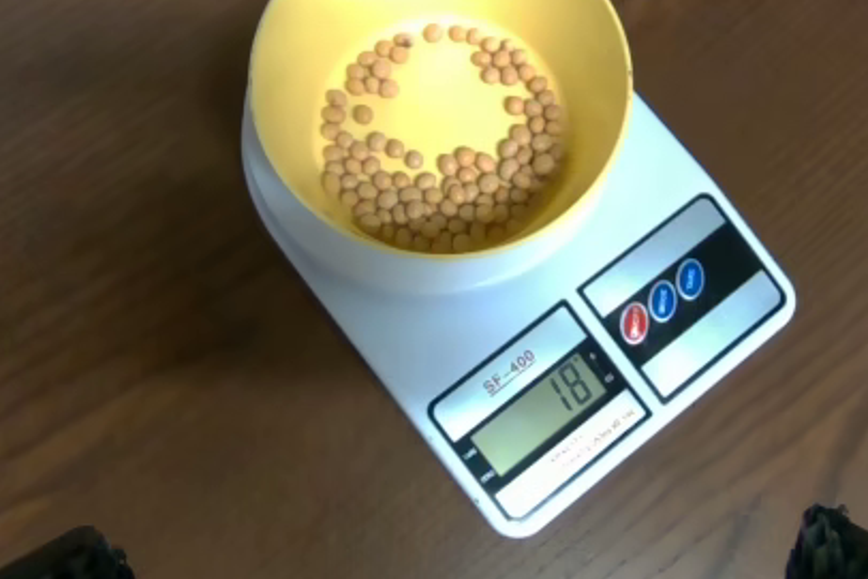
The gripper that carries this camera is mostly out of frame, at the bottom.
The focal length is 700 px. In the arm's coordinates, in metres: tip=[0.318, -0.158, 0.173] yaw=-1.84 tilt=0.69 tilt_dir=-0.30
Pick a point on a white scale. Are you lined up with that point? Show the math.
White scale: at (631, 319)
Spot straight below the gripper: (442, 513)
Gap right in the picture: about 0.072 m
Gap up in the picture: about 0.074 m
Picture right, in the arm's axes = (cos(yaw), sin(yaw)) = (cos(-1.84), sin(-1.84)) = (-0.266, -0.964)
Picture up, in the arm's axes = (-sin(yaw), cos(yaw)) = (0.964, -0.266)
Move = gap right * picture right + gap up * picture up = 0.072 * (-0.266, -0.964) + 0.074 * (0.964, -0.266) = (0.052, -0.089) m
Target = tip + move = (0.318, -0.158) + (0.052, -0.089) = (0.370, -0.247) m
Length of the move = sqrt(0.052^2 + (-0.089)^2) = 0.103 m
Lined up (within 0.02 m)? 0.103 >= 0.02, so no
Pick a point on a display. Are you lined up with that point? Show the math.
Display: at (561, 396)
Spot straight below the gripper: (442, 513)
Gap right in the picture: about 0.044 m
Gap up in the picture: about 0.043 m
Picture right, in the arm's axes = (cos(yaw), sin(yaw)) = (cos(-1.84), sin(-1.84)) = (-0.266, -0.964)
Picture up, in the arm's axes = (-sin(yaw), cos(yaw)) = (0.964, -0.266)
Move = gap right * picture right + gap up * picture up = 0.044 * (-0.266, -0.964) + 0.043 * (0.964, -0.266) = (0.030, -0.054) m
Target = tip + move = (0.318, -0.158) + (0.030, -0.054) = (0.348, -0.212) m
Length of the move = sqrt(0.030^2 + (-0.054)^2) = 0.062 m
Lined up (within 0.02 m)? 0.062 >= 0.02, so no
